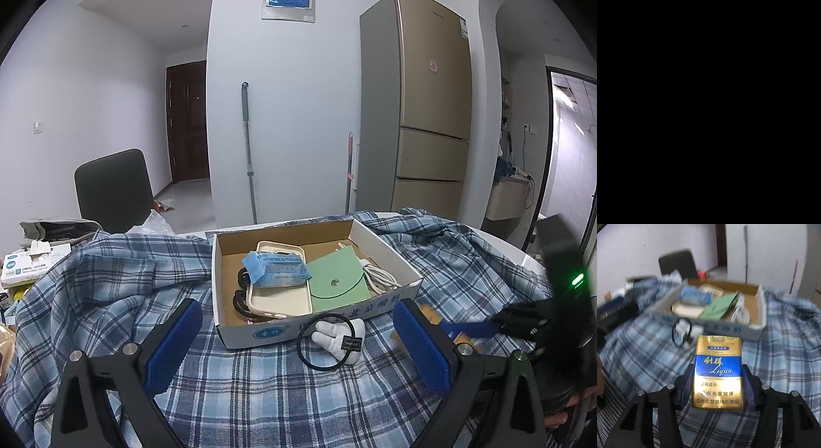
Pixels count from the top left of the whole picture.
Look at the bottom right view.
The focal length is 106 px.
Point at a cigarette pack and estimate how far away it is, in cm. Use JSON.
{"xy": [717, 370], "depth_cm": 10.6}
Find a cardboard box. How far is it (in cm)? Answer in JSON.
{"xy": [753, 329], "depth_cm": 16.4}
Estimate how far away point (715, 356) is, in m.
0.12
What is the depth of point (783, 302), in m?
0.25
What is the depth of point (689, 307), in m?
0.25
